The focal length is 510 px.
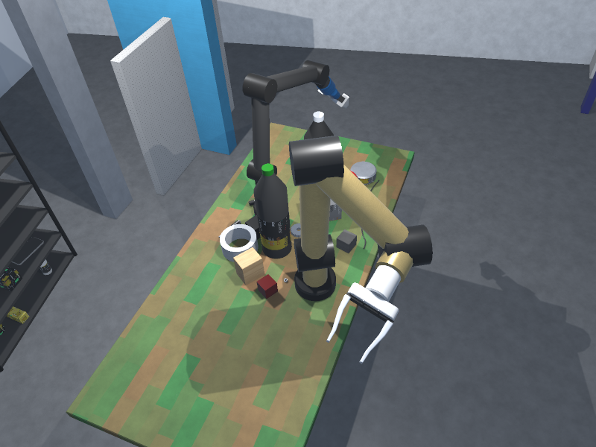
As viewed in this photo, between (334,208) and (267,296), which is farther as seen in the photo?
(334,208)

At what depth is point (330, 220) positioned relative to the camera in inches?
61.38

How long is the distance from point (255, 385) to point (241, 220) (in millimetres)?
547

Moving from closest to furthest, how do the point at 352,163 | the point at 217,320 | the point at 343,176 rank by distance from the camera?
the point at 343,176 → the point at 217,320 → the point at 352,163

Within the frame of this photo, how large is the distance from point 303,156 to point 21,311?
1854 millimetres

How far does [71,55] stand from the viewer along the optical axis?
211.4 centimetres

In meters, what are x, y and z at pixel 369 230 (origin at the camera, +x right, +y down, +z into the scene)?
(0.144, 0.014, 1.027)

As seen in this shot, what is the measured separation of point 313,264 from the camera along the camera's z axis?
1.27 m

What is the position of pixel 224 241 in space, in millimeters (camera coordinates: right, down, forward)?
(-212, 51, 1464)

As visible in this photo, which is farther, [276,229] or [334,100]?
[334,100]

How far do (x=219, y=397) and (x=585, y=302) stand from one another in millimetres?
1737

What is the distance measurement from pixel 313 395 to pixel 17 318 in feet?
5.31

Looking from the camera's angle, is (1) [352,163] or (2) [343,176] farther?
(1) [352,163]

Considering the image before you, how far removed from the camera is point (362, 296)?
99.4 cm

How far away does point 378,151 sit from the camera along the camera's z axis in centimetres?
177.8

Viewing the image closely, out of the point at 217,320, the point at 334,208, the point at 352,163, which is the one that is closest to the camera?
the point at 217,320

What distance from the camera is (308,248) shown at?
1.22 m

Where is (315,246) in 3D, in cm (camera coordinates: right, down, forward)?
(4.2, 5.6, 120.7)

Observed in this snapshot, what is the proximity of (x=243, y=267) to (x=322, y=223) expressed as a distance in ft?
1.08

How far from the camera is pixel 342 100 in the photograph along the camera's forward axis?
170.2cm

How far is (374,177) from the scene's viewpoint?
1660 mm

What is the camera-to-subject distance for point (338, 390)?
77.67 inches

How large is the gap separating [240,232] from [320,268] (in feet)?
1.09
